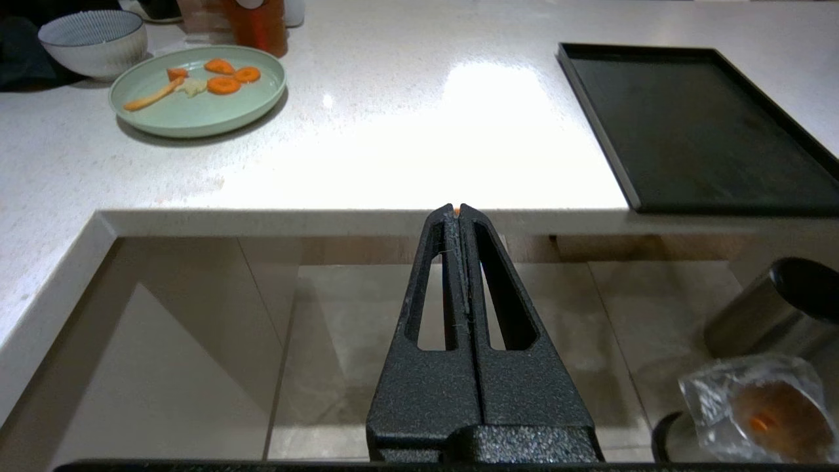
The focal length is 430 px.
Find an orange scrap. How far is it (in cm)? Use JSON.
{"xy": [223, 86], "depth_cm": 52.8}
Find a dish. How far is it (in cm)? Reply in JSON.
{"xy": [205, 115], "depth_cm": 49.3}
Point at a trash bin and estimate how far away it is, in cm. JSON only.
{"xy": [779, 318], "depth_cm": 105.6}
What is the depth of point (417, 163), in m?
0.46
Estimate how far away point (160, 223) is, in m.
0.41
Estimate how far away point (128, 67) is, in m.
0.55
